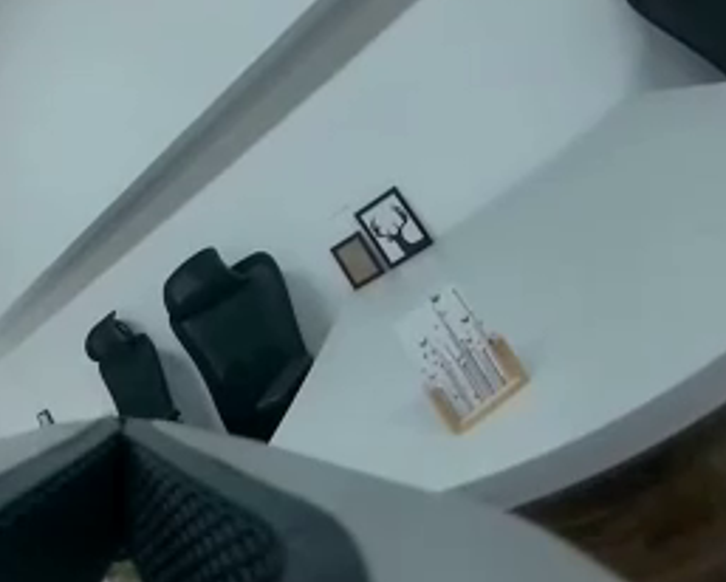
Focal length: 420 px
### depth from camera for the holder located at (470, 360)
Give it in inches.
20.1 inches.

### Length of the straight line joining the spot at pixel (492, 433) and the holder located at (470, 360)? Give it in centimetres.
8.3 centimetres.

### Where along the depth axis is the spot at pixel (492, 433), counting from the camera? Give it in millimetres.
459 millimetres.

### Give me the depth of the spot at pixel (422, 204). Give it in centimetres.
129.4 centimetres.

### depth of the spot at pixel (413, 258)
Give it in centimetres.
129.9 centimetres.

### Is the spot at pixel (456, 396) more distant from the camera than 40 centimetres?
Yes.

